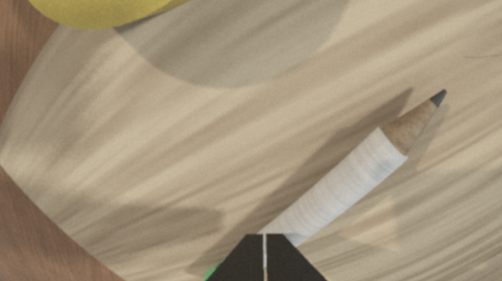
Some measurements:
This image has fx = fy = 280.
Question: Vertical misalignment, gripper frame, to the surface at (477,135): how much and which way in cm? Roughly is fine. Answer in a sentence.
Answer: From the hand camera's perspective, the surface at (477,135) is offset from the gripper centerline by 3 centimetres up.

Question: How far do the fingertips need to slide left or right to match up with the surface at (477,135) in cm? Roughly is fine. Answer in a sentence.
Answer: Taken left-right from the claw, the surface at (477,135) is located 7 centimetres right.

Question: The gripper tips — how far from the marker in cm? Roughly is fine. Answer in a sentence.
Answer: The distance separating the marker from the fingertips is 3 centimetres.

